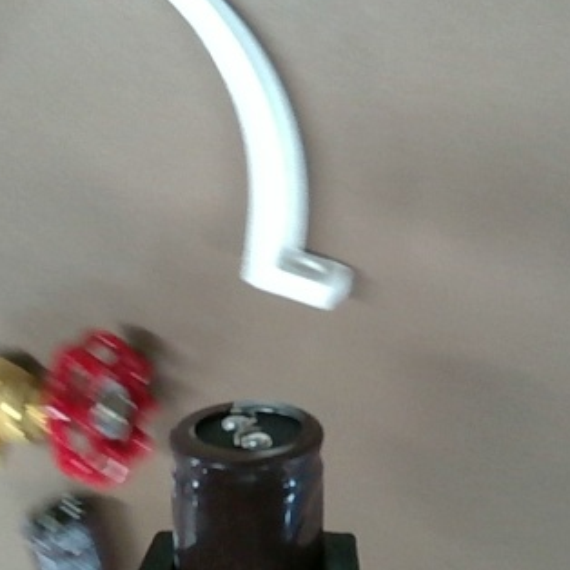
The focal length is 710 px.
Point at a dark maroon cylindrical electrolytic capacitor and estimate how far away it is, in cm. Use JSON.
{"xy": [247, 472], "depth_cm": 12.5}
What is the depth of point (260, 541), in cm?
12.9
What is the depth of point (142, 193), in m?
0.235
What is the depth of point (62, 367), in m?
0.224
